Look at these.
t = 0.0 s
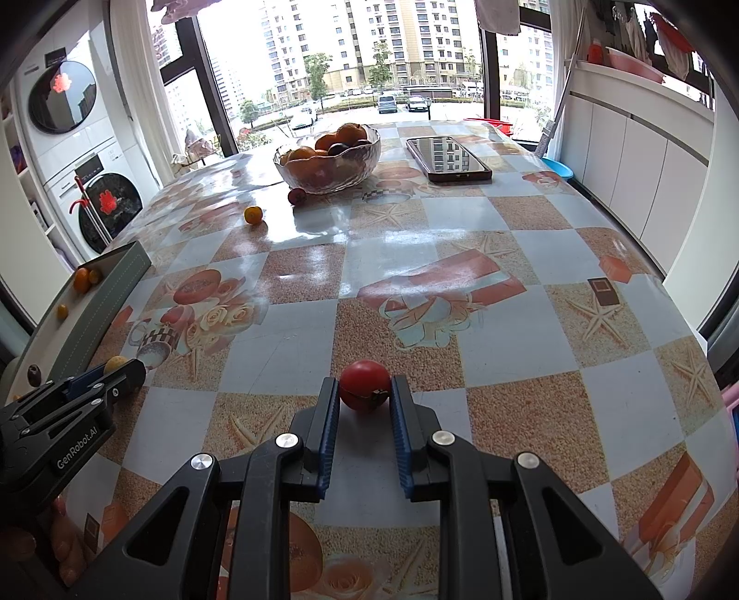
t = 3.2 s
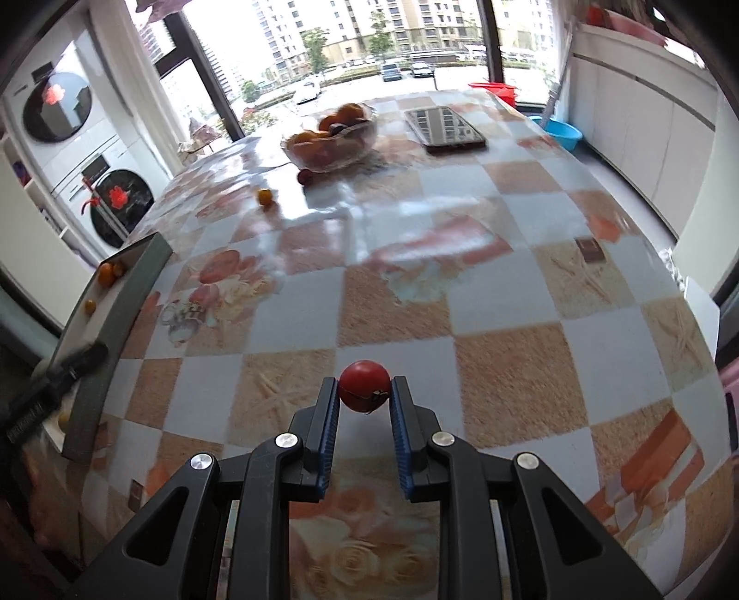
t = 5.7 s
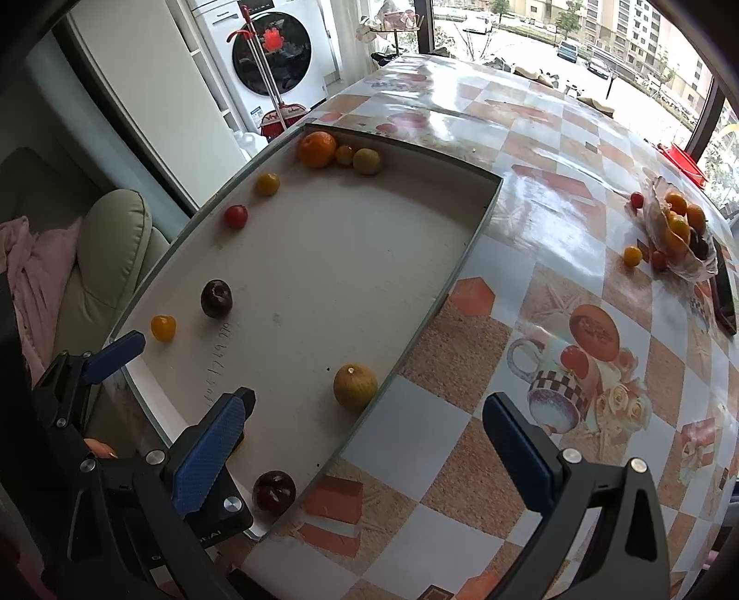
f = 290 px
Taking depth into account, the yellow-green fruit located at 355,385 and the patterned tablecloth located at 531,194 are 23.1cm apart.
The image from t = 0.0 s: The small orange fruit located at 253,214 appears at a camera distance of 26.0cm.
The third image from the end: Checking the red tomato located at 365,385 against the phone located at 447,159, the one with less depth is the red tomato.
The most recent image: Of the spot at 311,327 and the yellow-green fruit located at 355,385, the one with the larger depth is the spot at 311,327.
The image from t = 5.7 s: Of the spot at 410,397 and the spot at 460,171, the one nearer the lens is the spot at 410,397.
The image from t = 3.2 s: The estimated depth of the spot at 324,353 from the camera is 16.3cm.
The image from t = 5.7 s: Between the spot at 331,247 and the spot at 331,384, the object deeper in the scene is the spot at 331,247.
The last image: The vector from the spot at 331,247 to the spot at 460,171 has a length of 12.2cm.
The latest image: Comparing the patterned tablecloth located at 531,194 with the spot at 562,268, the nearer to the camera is the spot at 562,268.
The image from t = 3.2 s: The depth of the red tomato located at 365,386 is 11.3cm.
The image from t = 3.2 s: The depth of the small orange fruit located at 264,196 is 28.1cm.
